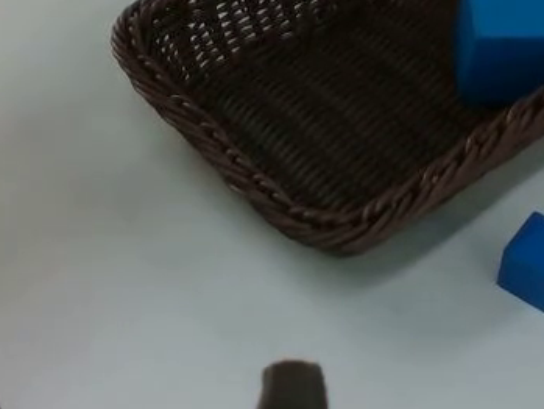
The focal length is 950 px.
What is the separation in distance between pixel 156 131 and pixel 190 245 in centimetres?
8.5

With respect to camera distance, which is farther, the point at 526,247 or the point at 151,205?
the point at 151,205

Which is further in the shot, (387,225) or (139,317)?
(139,317)

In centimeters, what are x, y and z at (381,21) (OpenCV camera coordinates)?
(6.6, -11.1, 57.5)

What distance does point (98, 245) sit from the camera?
1.602 ft

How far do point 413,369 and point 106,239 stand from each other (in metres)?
0.169

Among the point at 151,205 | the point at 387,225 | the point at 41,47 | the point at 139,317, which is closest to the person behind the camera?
the point at 387,225

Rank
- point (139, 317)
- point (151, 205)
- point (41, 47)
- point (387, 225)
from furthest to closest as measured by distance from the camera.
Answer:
point (41, 47)
point (151, 205)
point (139, 317)
point (387, 225)

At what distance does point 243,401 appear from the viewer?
0.431 m

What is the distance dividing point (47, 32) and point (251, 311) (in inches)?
9.74

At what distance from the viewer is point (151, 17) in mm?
498

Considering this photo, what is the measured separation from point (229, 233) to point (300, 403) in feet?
1.279

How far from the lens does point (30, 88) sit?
56.3cm

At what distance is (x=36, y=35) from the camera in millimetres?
592

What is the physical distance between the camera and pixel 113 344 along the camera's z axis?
45.2cm

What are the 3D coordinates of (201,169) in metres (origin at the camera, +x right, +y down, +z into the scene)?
(-0.039, -0.019, 0.520)

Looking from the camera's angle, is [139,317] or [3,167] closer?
[139,317]

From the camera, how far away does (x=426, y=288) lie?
466 mm

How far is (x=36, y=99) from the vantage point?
55.7 centimetres

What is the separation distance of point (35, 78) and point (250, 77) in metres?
0.132

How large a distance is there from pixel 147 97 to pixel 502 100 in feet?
0.648

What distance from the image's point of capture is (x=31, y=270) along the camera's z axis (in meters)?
0.480

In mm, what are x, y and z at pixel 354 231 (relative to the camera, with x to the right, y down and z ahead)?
(36, 12, 414)
